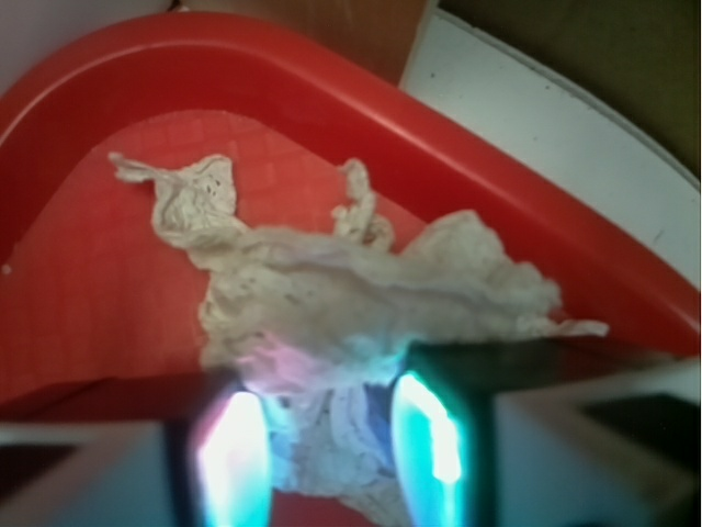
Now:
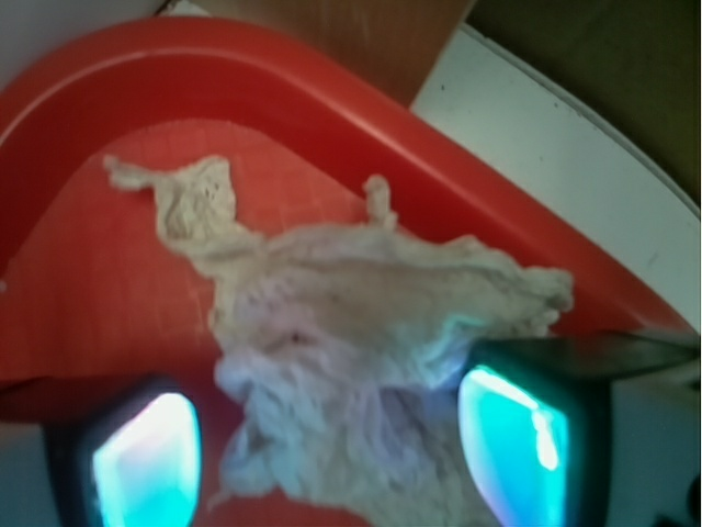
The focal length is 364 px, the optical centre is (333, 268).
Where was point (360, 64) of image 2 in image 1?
[347, 47]
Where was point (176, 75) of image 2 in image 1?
[173, 67]
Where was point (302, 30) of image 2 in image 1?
[291, 20]
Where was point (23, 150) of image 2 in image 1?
[29, 141]
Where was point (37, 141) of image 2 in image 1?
[43, 132]
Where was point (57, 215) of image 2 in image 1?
[60, 204]
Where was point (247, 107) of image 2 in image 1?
[241, 95]
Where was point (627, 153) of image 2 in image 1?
[624, 131]
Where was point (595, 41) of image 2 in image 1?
[579, 19]
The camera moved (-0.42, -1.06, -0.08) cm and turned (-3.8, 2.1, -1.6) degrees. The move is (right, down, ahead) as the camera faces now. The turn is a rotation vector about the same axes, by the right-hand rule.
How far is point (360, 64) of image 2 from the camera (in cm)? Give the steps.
In image 1: (347, 47)
Lens distortion: small
With the camera's turn undone = (347, 47) rotated by (3.8, -2.1, 1.6) degrees = (341, 13)
Parallax in y = 13 − 64 = -51 px
Pixels from centre = 13 − 268 = -255 px
Depth = (focal length × move down − pixels from centre × move ahead) / parallax = (364 × (-1.06) − (-255) × (-0.08)) / (-51) = (-385.84 − 20.4) / (-51) = -406.24 / (-51) = 8.0 cm
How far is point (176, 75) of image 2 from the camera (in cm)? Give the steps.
In image 1: (173, 67)
Lens distortion: too large to triangulate
Estimated depth ≈ 7.9 cm
